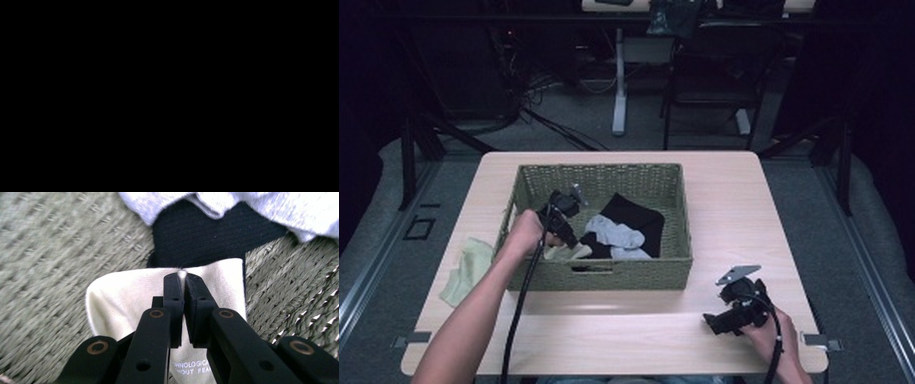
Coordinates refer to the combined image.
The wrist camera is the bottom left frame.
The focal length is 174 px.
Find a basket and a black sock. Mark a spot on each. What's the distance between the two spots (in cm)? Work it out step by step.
Basket: at (51, 252), depth ~ 12.3 cm
Black sock: at (200, 236), depth ~ 11.7 cm
Offset across the image ~ 10.5 cm
Depth offset = 12.3 - 11.7 = 0.6 cm
Distance = sqrt(offset across the image**2 + depth offset**2) = sqrt(10.5**2 + 0.6**2) = 10.5 cm
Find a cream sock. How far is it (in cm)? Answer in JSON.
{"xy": [132, 300], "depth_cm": 11.1}
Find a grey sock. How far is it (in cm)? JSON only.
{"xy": [281, 208], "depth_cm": 11.7}
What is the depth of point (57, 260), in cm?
12.4
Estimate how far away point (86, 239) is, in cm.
12.4
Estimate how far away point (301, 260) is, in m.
0.145
